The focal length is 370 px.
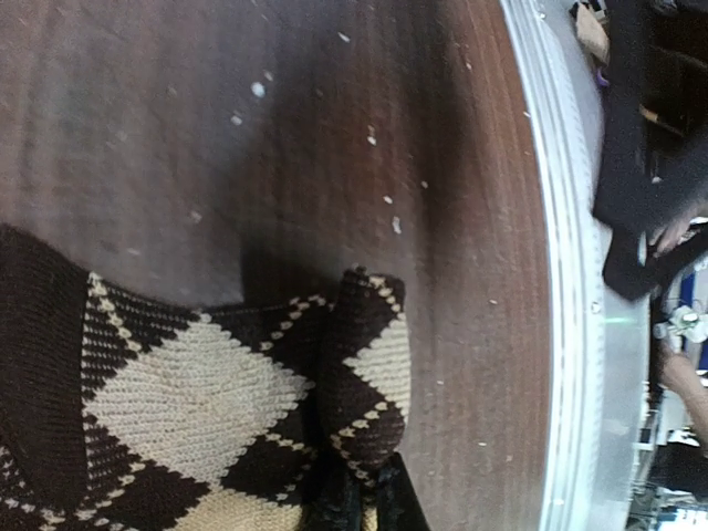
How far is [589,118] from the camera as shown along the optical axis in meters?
0.335

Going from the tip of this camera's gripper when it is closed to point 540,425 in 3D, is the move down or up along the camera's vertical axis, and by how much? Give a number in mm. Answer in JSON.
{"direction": "down", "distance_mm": 36}

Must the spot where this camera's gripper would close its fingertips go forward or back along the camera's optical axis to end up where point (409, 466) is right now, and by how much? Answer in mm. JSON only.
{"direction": "forward", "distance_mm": 27}

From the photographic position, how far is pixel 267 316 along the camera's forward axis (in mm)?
87

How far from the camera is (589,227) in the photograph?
0.900 ft

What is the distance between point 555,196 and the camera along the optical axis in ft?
0.749

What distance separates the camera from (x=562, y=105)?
0.264 m

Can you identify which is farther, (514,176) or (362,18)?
(514,176)

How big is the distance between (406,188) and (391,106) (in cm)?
3.1

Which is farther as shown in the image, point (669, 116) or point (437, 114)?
point (437, 114)

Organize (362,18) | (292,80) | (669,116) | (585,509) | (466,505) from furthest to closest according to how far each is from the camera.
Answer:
1. (585,509)
2. (466,505)
3. (362,18)
4. (292,80)
5. (669,116)

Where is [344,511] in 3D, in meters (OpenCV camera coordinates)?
(-0.004, 0.049, 0.067)

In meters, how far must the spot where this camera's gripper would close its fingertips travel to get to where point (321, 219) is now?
0.071

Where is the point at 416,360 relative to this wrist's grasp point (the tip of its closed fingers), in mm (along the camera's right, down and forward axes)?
(17, -24, 32)

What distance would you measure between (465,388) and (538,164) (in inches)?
6.03

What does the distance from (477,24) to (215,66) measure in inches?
7.02

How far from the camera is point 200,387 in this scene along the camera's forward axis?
2.89 inches

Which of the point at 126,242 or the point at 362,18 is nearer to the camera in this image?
the point at 126,242

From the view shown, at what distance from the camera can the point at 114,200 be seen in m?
0.067

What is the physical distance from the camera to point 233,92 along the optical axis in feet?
0.282

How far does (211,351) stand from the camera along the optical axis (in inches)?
3.02

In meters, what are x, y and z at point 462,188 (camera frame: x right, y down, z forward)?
(0.042, -0.037, 0.151)

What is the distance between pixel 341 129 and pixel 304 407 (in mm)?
81

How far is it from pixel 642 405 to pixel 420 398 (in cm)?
66.5

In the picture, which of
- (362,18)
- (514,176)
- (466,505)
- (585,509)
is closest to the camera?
(362,18)

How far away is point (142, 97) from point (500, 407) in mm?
181

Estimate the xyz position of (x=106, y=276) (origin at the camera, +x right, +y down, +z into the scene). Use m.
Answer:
(-0.053, 0.000, 0.065)
